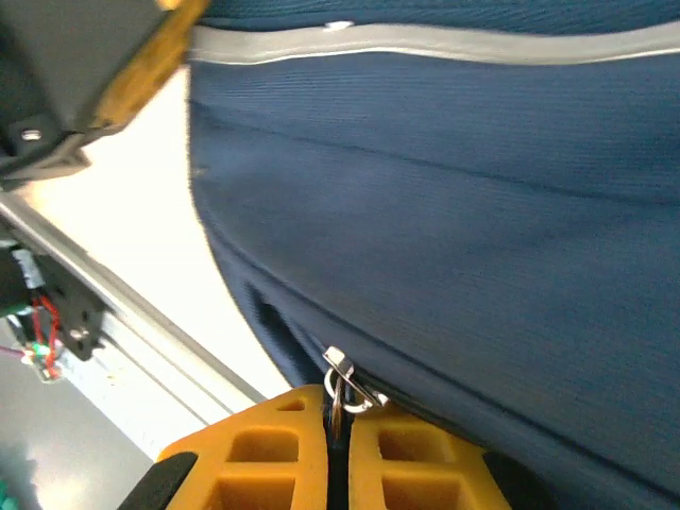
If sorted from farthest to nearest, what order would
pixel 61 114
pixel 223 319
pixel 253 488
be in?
pixel 223 319, pixel 61 114, pixel 253 488

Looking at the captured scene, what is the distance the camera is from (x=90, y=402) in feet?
1.311

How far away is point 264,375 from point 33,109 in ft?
0.734

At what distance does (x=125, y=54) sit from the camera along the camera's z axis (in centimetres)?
8.8

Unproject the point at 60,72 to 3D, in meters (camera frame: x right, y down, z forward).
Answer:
(-0.060, -0.038, 0.087)

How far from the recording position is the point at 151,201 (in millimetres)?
289

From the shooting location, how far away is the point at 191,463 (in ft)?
0.198

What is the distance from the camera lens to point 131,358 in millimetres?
353

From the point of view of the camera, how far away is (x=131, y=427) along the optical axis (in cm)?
37.8

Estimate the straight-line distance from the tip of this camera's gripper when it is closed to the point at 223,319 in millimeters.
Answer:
210

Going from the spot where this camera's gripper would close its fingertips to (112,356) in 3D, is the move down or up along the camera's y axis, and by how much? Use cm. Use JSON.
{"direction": "down", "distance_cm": 5.5}

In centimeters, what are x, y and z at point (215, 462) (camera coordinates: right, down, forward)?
(-1.9, 3.1, 6.1)

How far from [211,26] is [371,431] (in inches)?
4.06

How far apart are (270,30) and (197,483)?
97 millimetres

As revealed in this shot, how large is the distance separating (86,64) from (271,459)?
3.48 inches

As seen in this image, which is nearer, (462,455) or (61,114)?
(462,455)

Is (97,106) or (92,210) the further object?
(92,210)

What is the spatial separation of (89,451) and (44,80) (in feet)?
1.511

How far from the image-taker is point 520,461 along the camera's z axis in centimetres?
6.2

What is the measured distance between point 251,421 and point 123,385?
1.160 feet

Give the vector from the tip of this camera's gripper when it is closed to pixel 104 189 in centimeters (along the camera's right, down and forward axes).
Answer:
(-17.9, -8.4, 21.5)

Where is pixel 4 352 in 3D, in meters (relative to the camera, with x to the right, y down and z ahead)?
(-0.373, 0.109, 0.455)

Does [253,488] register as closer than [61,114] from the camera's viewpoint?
Yes

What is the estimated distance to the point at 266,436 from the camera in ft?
0.236

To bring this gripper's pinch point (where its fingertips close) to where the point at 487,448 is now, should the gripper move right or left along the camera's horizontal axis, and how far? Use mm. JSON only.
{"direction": "right", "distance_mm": 22}

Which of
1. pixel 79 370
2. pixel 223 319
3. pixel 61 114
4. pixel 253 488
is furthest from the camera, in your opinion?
pixel 79 370

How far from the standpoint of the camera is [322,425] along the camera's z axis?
2.84 inches
